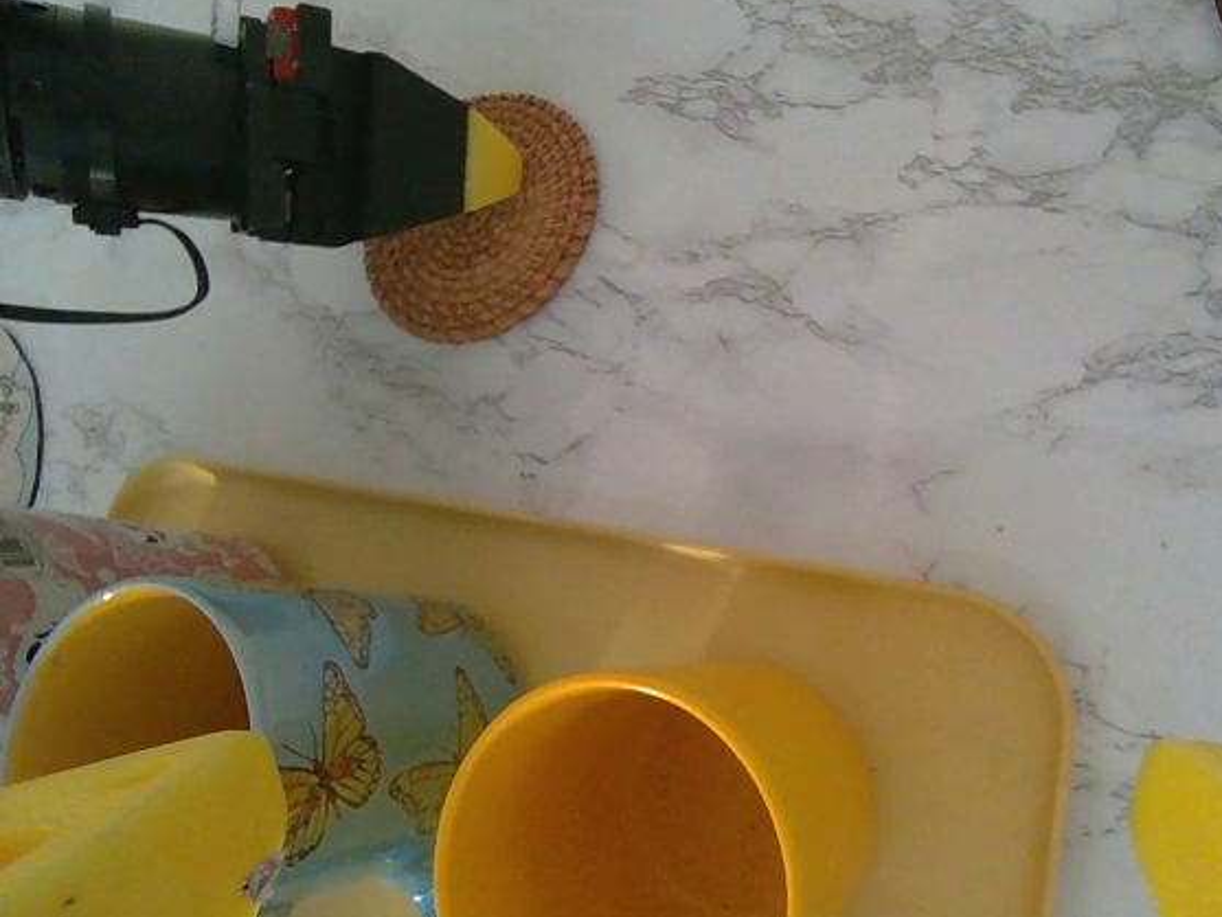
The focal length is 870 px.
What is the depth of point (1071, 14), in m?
0.281
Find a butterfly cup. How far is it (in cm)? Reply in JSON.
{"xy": [367, 692], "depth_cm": 22.0}
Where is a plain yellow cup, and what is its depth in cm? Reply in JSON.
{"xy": [670, 814], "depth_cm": 25.9}
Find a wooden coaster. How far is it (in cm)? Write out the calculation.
Pixel: (461, 277)
Opposite edges: (413, 332), (572, 120)
Apparent span = √((572 - 413)² + (332 - 120)²) = 265 px
Physical span ≈ 10.5 cm
Distance = focal length · physical span / apparent span = 870 · 10.5 / 265 = 34.5 cm
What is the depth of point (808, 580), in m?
0.264
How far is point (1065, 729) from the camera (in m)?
0.227
